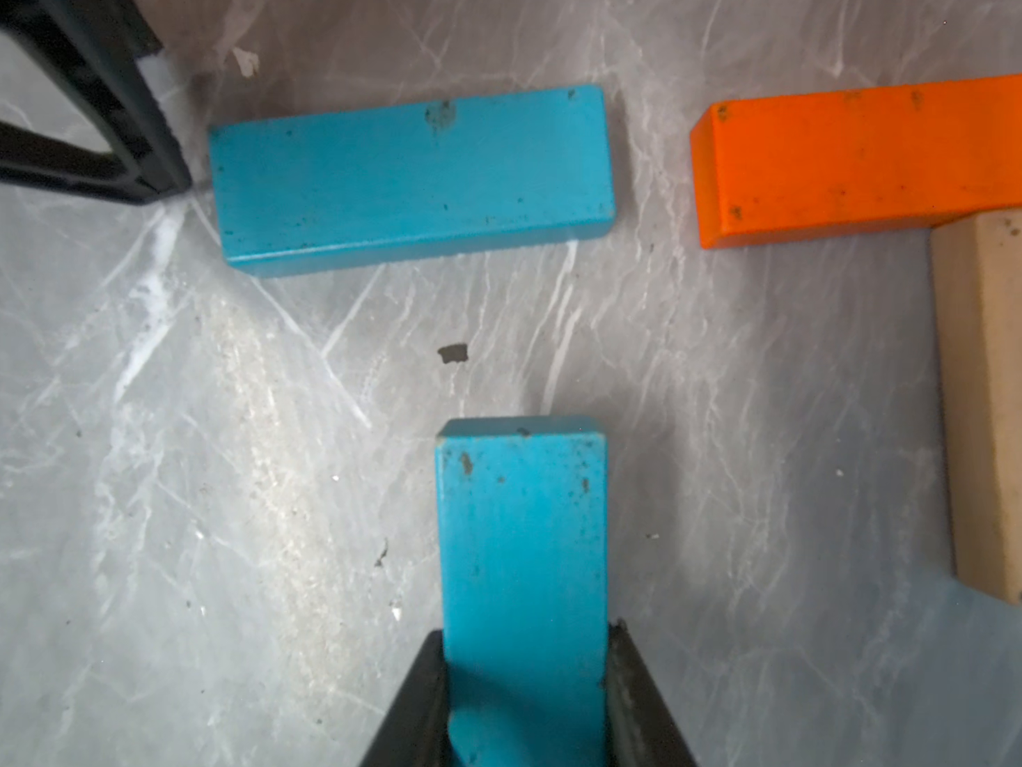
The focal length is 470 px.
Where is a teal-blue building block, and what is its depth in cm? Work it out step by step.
Location: (483, 173)
Endpoints: (216, 204), (610, 160)
Size in pixels = √((610 − 216)² + (204 − 160)²) = 396 px
Physical size ≈ 8.9 cm
Depth = focal length × physical size ÷ size in pixels = 470 × 8.9 ÷ 396 = 10.6 cm
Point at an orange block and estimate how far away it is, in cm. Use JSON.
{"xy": [910, 156], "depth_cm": 11.0}
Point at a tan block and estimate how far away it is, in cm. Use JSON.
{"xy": [1012, 260], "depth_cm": 11.1}
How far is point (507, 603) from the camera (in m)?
0.08
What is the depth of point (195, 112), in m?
0.12
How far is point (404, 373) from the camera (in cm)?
12.1
